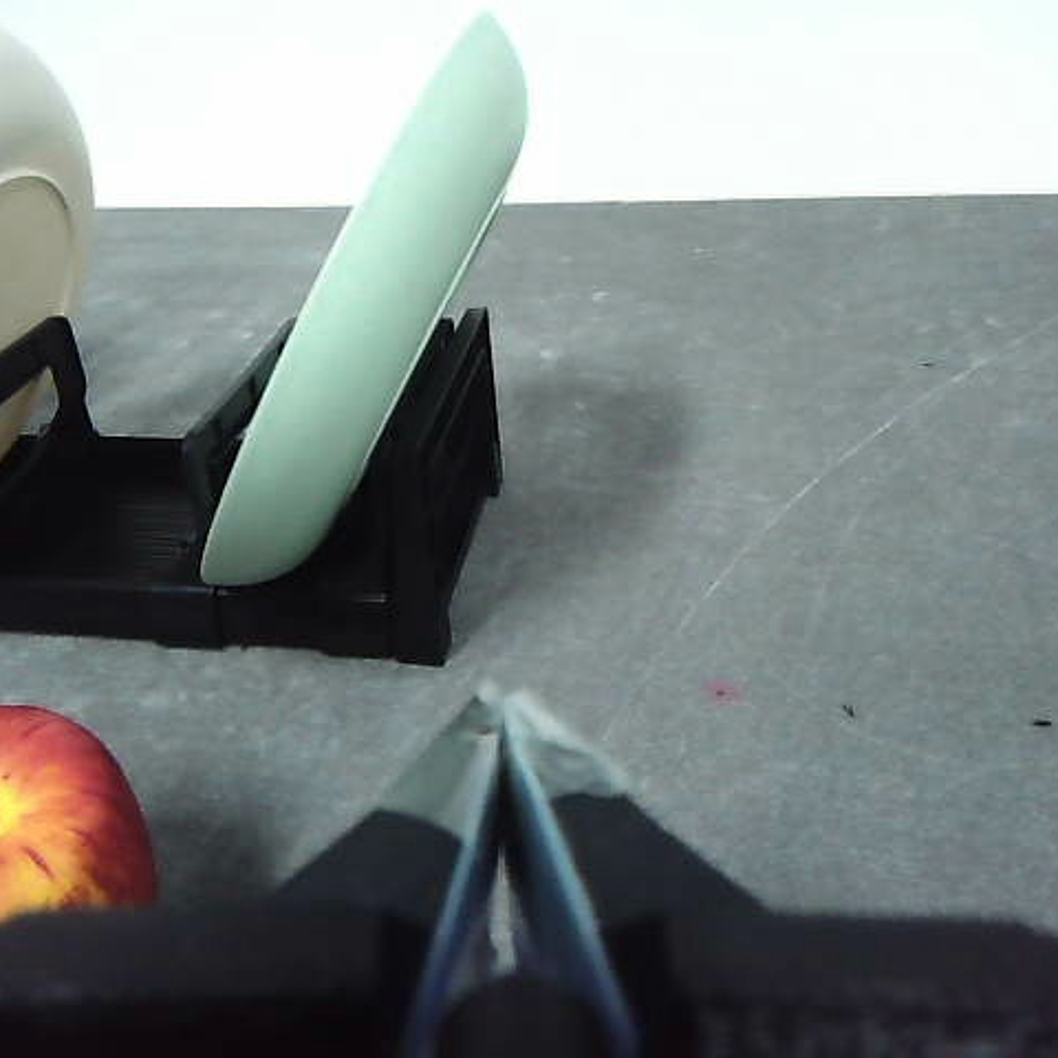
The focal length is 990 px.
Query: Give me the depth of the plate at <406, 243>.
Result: 239 millimetres
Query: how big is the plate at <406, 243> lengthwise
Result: 171 millimetres
